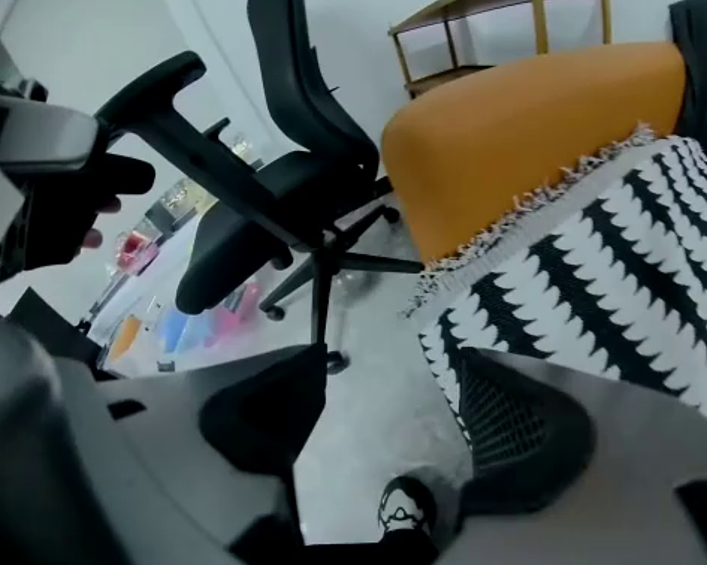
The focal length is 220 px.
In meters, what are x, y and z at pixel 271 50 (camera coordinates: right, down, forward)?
(-0.212, -0.495, 0.341)

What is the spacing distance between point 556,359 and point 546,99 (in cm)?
22.6

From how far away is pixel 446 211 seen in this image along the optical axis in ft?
0.608

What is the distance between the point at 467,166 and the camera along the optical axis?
151mm

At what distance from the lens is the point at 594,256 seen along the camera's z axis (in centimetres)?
12.8

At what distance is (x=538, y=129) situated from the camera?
12.5 centimetres

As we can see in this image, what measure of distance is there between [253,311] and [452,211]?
99.4 centimetres

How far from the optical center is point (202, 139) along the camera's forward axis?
0.805 ft

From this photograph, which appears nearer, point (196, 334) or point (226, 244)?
point (226, 244)

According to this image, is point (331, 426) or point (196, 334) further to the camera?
point (196, 334)

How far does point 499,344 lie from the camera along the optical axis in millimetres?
175

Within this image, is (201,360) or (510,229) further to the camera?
(201,360)

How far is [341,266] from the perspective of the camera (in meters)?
0.725

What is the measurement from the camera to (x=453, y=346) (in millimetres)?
218

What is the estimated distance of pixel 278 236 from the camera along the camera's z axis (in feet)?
1.259

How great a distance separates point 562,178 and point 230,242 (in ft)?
1.639

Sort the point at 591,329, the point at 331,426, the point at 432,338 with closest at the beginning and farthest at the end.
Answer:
the point at 591,329
the point at 432,338
the point at 331,426

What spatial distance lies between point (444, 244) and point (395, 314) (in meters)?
0.462

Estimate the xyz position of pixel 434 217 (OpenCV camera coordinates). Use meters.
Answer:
(0.075, -0.060, 0.196)

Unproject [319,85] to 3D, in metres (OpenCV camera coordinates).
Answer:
(-0.080, -0.354, 0.326)

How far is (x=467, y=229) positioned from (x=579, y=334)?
0.461 feet

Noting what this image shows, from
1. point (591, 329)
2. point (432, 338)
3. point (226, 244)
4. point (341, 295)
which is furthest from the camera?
point (341, 295)

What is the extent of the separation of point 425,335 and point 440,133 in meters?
0.221
